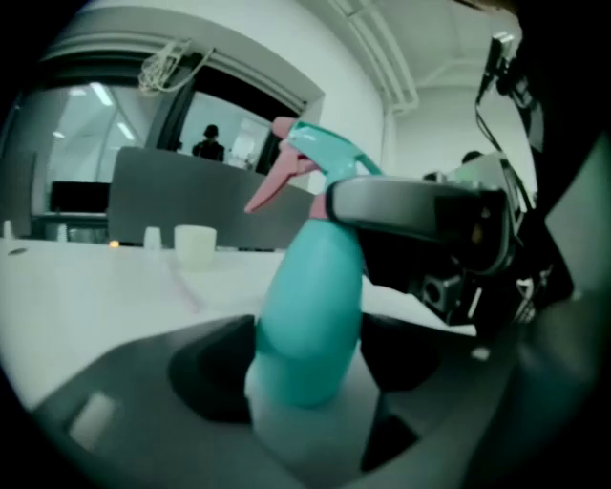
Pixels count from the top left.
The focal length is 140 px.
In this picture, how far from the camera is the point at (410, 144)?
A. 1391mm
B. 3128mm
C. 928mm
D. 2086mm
A. 1391mm
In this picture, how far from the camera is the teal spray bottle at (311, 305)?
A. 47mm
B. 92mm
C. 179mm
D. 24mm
B. 92mm
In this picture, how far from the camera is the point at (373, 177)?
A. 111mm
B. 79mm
B. 79mm
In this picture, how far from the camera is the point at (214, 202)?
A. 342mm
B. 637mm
A. 342mm
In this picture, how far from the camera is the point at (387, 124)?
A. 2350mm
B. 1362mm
B. 1362mm
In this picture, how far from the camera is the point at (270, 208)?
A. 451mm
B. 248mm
A. 451mm
